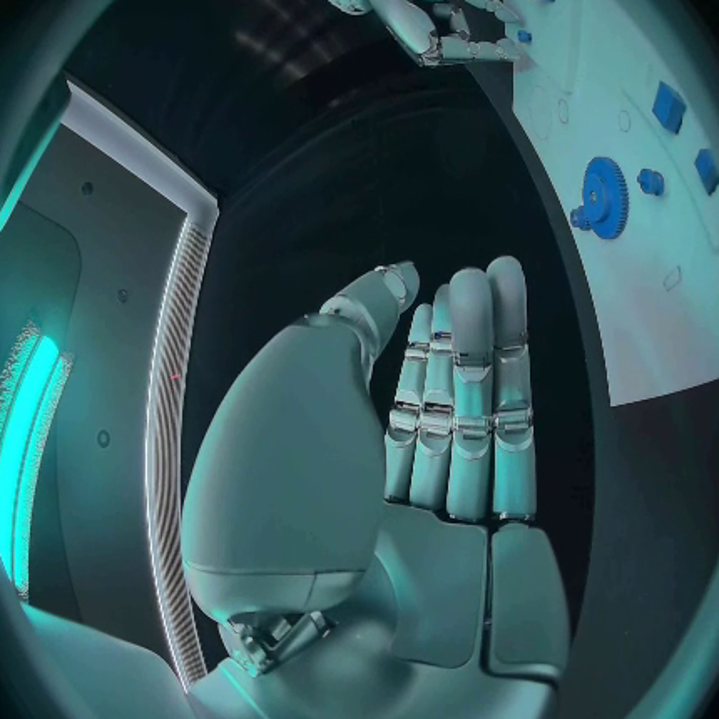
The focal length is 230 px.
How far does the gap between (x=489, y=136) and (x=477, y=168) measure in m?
0.16

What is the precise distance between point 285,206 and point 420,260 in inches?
29.21

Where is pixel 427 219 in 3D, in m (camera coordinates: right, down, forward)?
(0.181, -0.304, 0.554)

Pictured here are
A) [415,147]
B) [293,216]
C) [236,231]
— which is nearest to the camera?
[415,147]

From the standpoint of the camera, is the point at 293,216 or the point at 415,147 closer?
the point at 415,147

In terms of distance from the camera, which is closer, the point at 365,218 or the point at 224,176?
the point at 365,218

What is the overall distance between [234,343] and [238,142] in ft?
4.08

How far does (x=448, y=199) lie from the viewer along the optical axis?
52.4 centimetres

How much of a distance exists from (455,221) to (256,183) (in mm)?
1312

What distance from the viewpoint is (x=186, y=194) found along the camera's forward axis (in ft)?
4.47

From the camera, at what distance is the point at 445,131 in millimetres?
566

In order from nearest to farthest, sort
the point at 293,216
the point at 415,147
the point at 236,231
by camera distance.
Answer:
the point at 415,147
the point at 293,216
the point at 236,231

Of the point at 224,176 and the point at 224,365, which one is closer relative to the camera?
the point at 224,365

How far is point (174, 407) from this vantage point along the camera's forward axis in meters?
1.17

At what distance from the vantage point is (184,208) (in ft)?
4.43

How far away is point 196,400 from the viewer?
1100mm

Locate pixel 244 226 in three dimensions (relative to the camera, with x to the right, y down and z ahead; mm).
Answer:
(-668, -623, 1145)

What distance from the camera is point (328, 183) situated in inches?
31.94

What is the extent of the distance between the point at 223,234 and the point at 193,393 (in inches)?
34.30

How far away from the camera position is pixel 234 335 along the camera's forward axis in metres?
0.96

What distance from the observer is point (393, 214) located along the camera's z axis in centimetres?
61.9

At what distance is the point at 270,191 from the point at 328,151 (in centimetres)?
40.5

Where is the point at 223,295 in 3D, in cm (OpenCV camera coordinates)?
(-75.7, -29.1, 111.3)
